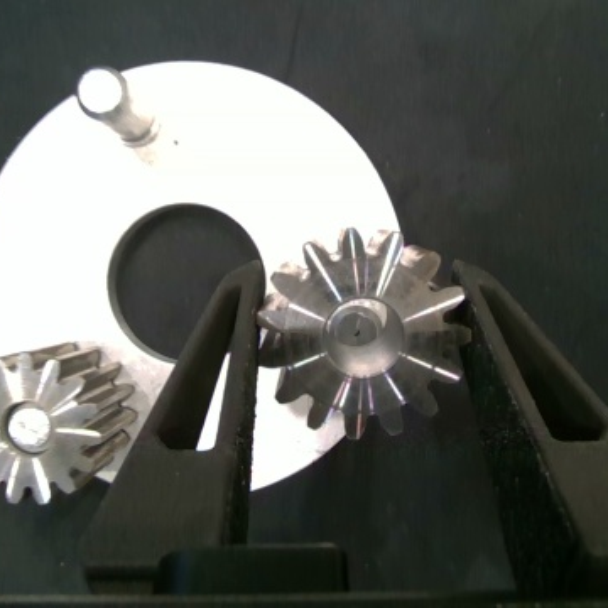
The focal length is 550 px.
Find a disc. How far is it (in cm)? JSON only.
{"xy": [51, 237], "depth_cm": 17.6}
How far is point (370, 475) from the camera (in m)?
0.181
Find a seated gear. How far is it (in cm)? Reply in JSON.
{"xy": [31, 428], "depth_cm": 15.1}
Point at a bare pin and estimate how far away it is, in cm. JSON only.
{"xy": [100, 88], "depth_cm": 14.6}
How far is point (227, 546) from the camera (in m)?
0.060
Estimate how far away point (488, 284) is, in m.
0.109
